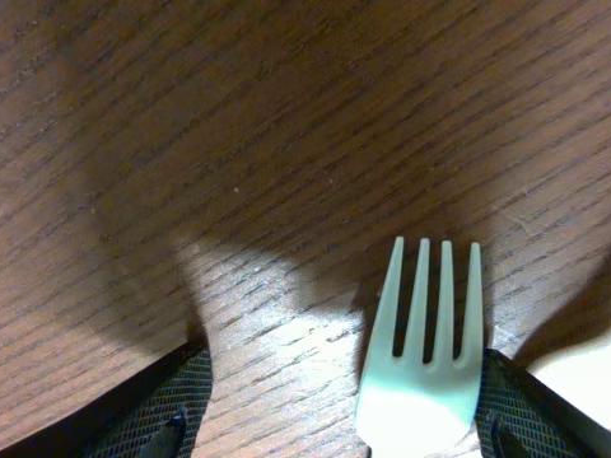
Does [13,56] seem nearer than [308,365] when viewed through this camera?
Yes

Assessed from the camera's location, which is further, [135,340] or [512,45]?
[135,340]

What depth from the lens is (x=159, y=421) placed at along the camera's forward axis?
76mm

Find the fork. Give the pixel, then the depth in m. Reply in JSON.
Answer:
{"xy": [421, 397], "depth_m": 0.084}

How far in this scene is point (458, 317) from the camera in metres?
0.09

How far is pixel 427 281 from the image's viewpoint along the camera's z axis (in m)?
0.08

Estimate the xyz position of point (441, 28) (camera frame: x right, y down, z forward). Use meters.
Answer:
(0.022, -0.033, 0.065)

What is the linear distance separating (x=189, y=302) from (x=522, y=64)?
0.261 feet

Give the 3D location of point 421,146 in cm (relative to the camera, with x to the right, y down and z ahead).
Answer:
(2.1, -1.5, 7.4)

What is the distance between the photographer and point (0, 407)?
0.357 feet

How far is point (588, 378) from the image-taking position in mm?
89

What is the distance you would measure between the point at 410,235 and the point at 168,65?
0.05m

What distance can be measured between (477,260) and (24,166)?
0.293 ft

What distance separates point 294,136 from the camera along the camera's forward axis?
0.07m

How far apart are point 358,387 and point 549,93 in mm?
75

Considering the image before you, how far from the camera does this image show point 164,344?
0.318ft

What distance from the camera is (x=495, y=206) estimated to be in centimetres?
7.7
